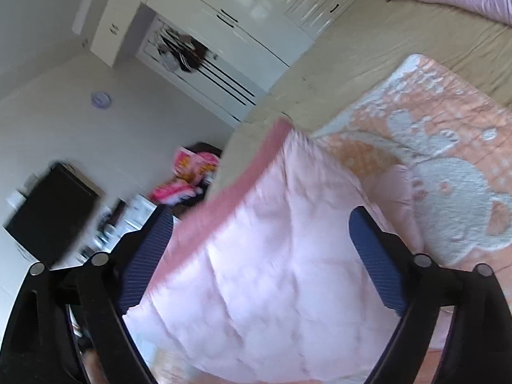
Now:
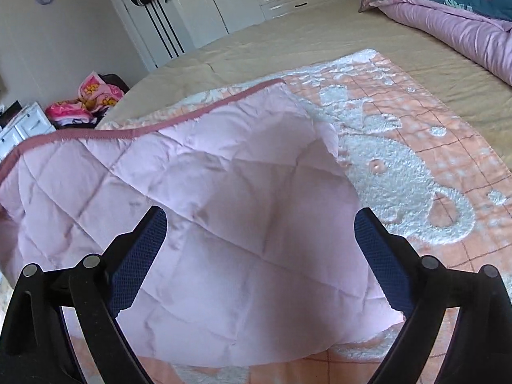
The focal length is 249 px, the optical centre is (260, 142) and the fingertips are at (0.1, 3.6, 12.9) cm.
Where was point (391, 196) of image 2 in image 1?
[458, 216]
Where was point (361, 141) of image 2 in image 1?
[429, 166]
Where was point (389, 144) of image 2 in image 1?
[451, 163]
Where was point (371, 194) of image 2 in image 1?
[443, 217]
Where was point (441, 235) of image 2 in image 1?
[497, 242]
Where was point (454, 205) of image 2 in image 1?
[507, 210]
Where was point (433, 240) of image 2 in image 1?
[490, 248]
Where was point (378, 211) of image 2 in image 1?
[448, 231]
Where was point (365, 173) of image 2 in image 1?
[437, 197]
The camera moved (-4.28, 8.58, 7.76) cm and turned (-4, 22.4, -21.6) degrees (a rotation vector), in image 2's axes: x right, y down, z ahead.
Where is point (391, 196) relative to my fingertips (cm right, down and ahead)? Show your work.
Match in image 1: (458, 216)
Lens distortion: too large to triangulate
Depth by eye ≈ 24.2 cm
Right of the camera ≈ 14.4 cm
Down from the camera ≈ 6.0 cm
Offset = (right, down, depth) - fingertips = (14.4, 6.0, 24.2) - (0.1, 3.6, 12.9) = (14.3, 2.4, 11.3) cm
Between the fingers? no
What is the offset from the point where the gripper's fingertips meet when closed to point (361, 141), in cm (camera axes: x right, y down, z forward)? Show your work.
Match in image 1: (429, 166)
Lens distortion: too large to triangulate
Depth by eye ≈ 33.1 cm
Right of the camera ≈ 14.2 cm
Down from the camera ≈ -0.2 cm
Offset = (right, down, depth) - fingertips = (14.2, -0.2, 33.1) - (0.1, 3.6, 12.9) = (14.1, -3.8, 20.2) cm
Between the fingers? no
